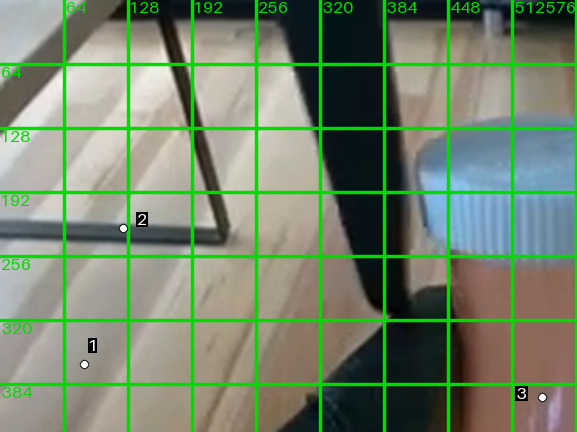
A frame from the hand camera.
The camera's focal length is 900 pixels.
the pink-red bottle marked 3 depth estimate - 9 cm
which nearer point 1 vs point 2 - point 1
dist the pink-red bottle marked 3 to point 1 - 32 cm
